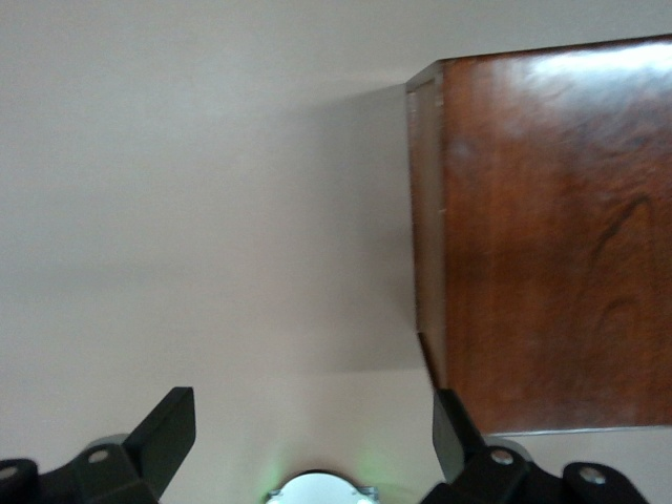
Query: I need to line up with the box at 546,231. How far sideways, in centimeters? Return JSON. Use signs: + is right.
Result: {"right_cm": 18.0}
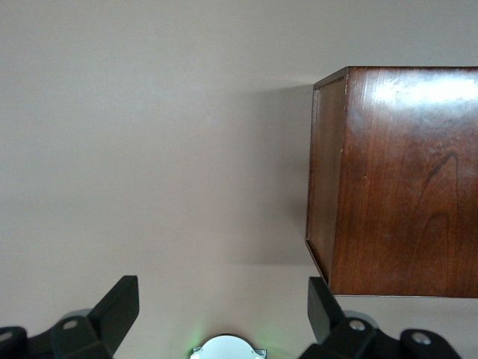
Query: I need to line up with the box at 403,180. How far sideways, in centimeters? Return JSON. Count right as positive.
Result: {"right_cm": 24.4}
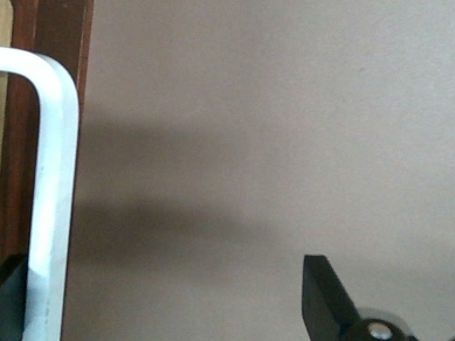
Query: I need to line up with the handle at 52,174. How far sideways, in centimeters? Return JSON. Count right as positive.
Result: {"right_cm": -3.2}
